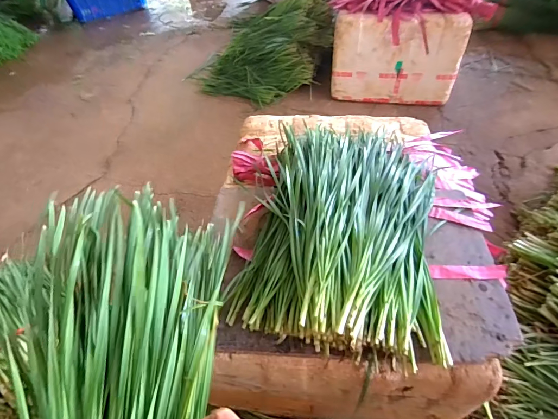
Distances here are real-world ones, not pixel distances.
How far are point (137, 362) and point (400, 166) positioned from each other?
48.4 cm

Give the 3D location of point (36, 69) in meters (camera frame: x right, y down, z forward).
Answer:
(-1.174, -0.675, 1.640)

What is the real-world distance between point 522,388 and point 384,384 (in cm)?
28.7

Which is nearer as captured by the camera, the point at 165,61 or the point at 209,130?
the point at 209,130

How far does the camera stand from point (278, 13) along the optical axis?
135.1 centimetres

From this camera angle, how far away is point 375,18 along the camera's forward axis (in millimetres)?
1093

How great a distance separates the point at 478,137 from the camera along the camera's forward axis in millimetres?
1174

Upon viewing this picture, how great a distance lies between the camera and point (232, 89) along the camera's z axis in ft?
4.551

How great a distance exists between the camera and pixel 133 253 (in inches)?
14.38

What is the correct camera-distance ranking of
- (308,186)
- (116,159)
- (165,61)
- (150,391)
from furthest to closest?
1. (165,61)
2. (116,159)
3. (308,186)
4. (150,391)

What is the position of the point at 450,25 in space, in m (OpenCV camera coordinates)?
(0.537, -0.574, 1.061)

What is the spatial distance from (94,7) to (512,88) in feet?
7.364

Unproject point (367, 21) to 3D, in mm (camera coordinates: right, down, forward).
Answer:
(284, -604, 1093)

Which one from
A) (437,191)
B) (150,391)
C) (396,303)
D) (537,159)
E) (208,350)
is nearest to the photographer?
(150,391)

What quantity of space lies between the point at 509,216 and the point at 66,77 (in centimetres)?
183.1

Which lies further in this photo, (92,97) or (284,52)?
(92,97)

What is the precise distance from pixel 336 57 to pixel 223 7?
1.166 m

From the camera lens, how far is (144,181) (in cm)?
113.0

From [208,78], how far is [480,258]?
1299 mm

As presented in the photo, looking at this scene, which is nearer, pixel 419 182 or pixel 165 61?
pixel 419 182

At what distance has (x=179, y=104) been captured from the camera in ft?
4.502

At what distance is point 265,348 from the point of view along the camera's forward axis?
0.430 m

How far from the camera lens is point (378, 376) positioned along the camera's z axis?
16.93 inches
